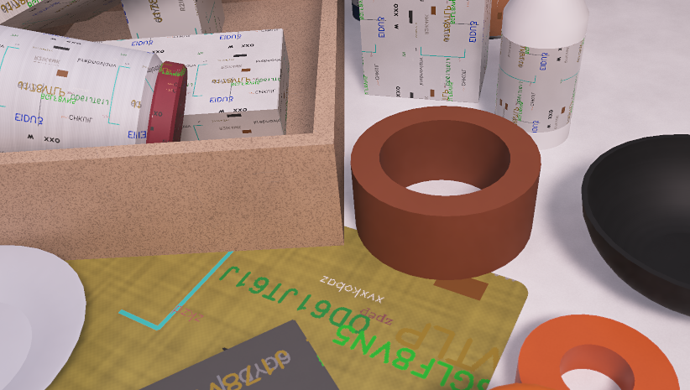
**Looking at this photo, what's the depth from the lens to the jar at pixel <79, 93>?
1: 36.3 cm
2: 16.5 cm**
1

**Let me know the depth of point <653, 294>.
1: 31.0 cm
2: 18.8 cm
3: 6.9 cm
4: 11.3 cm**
1

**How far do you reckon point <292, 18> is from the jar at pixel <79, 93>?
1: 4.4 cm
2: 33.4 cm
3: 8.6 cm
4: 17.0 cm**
2

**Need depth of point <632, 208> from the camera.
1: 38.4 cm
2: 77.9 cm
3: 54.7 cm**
1

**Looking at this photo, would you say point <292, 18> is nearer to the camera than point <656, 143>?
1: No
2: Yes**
1

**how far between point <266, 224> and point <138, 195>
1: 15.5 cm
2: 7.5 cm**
2

